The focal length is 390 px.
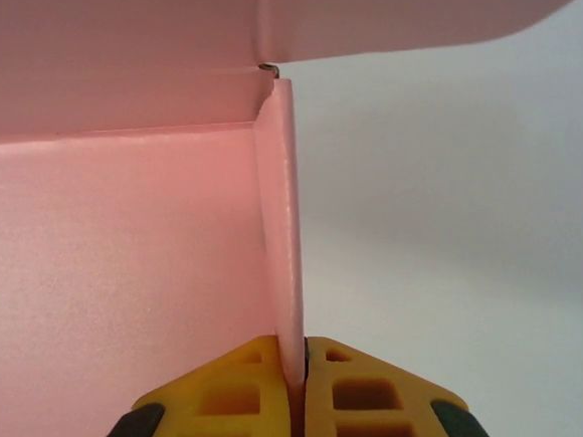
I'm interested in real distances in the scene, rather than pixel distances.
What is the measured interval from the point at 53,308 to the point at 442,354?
0.227 meters

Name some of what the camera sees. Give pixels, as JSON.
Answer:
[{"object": "thin pink wall", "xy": [283, 232]}]

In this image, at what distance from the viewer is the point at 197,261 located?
146mm

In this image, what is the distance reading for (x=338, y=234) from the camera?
0.980ft

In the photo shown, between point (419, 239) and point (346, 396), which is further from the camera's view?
point (419, 239)

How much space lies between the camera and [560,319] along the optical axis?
0.253 meters

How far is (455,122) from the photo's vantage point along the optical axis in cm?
31.3

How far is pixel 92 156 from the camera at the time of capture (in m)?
0.149

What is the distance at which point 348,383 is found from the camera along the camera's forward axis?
0.238 feet

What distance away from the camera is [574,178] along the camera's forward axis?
0.924ft

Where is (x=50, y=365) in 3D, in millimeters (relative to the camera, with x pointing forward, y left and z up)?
(146, 90, -55)

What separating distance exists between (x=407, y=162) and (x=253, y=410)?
26.7 centimetres

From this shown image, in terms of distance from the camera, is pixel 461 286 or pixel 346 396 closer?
pixel 346 396

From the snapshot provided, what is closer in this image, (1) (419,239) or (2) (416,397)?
(2) (416,397)

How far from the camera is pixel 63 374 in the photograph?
0.479 feet

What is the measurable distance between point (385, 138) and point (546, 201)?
0.413 ft

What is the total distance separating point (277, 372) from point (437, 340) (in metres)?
0.219

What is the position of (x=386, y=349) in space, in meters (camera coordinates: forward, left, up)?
(0.266, -0.064, -0.088)
